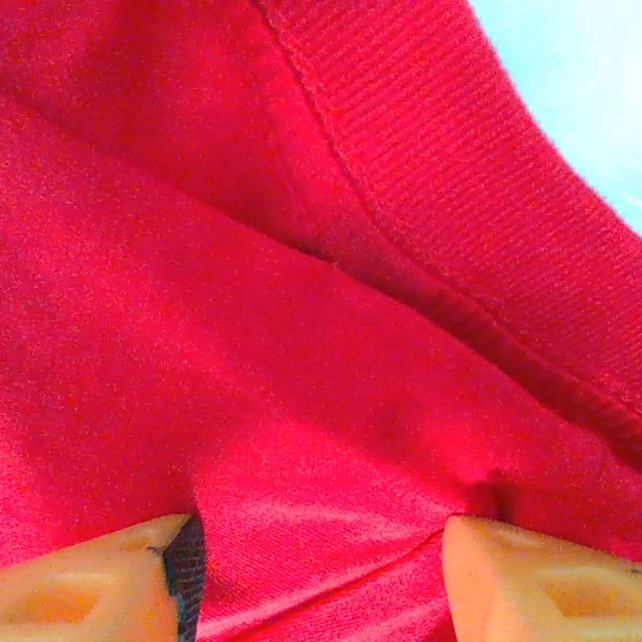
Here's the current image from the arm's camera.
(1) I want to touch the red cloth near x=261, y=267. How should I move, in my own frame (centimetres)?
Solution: 1.0 centimeters to the left; 4.6 centimeters up; 0.9 centimeters forward
